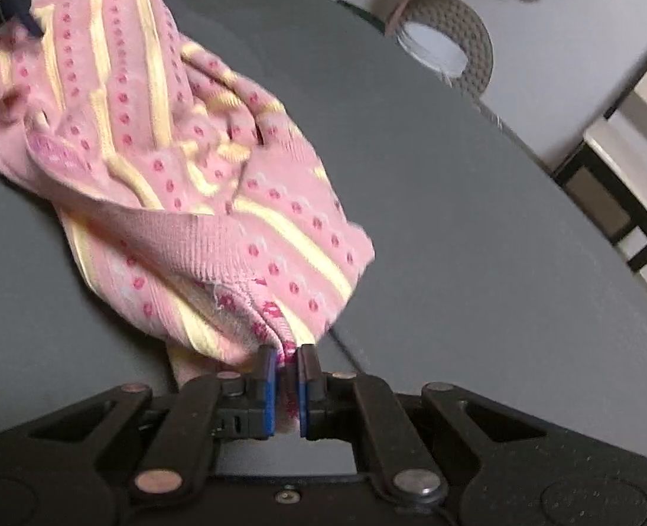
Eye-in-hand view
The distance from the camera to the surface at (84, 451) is 5.9 cm.
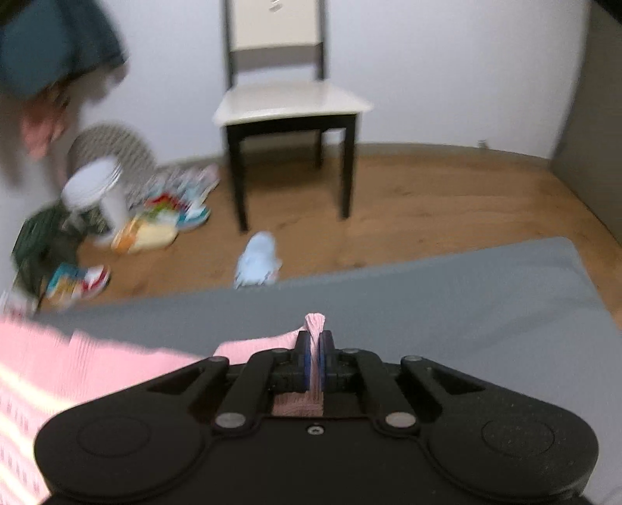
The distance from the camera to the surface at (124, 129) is 92.8 cm.
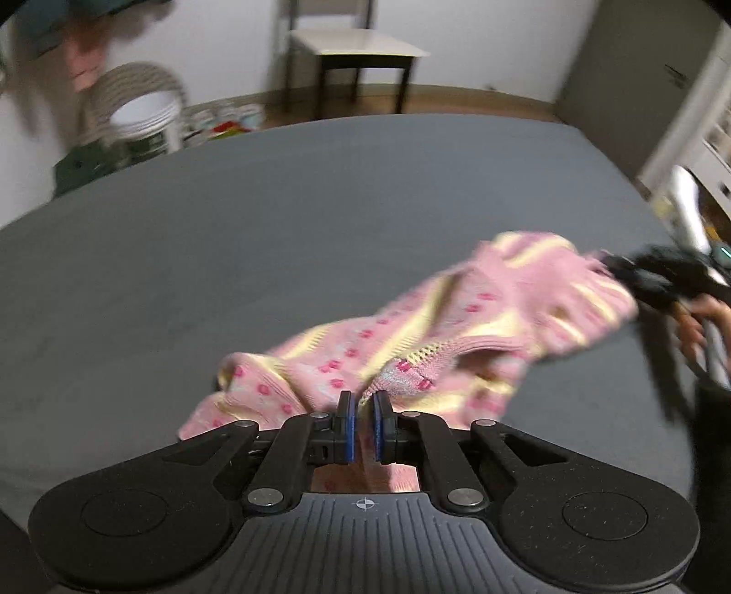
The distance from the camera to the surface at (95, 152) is 70.6 cm.
